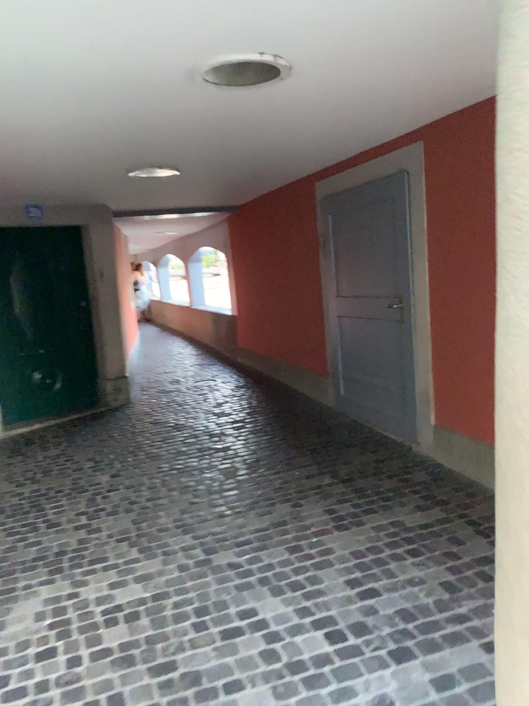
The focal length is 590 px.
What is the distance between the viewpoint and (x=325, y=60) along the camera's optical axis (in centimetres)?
227

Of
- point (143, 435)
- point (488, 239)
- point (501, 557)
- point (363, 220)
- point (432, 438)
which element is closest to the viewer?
point (501, 557)

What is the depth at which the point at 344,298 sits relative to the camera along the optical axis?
493cm

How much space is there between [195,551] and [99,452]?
1.89 m

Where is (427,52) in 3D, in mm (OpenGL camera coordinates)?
(641, 1146, -2293)

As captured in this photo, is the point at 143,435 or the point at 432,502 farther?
the point at 143,435

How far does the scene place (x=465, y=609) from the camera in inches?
90.4

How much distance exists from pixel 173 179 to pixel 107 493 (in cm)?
245

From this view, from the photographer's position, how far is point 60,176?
4023 millimetres

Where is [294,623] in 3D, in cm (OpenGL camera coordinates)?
(12, -109, -230)

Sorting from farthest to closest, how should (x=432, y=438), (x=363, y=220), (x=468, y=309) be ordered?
(x=363, y=220)
(x=432, y=438)
(x=468, y=309)

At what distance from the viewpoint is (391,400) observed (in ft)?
14.4

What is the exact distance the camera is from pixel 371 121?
334 cm

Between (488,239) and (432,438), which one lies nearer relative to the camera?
(488,239)

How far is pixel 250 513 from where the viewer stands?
130 inches

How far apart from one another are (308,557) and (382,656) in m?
0.75

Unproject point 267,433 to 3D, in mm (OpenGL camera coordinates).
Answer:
(32, -705, -4711)

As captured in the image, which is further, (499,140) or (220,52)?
(220,52)

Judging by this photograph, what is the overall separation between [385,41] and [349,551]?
220 cm

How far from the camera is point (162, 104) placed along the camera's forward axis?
103 inches

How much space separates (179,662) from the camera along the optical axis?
84.1 inches

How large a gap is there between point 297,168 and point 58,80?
9.11 feet

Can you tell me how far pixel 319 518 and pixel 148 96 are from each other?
226 centimetres
